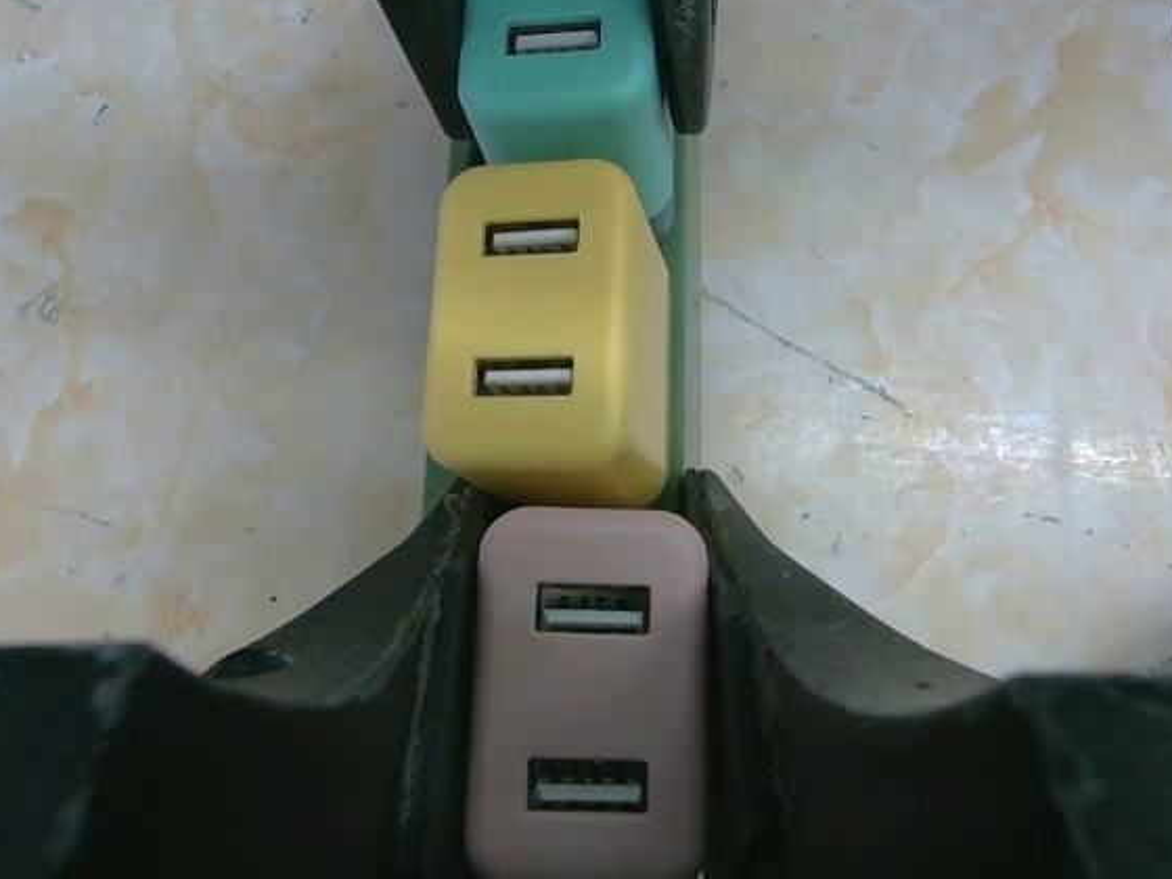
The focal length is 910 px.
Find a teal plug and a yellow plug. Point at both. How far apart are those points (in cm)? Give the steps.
Teal plug: at (561, 95), depth ~ 11.3 cm
Yellow plug: at (549, 308), depth ~ 10.9 cm
Gap in the image plane ~ 2.7 cm
Depth gap = 11.3 - 10.9 = 0.4 cm
Distance = sqrt(gap in the image plane**2 + depth gap**2) = sqrt(2.7**2 + 0.4**2) = 2.7 cm
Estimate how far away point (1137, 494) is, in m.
0.178
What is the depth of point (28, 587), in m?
0.198
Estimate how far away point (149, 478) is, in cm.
20.4
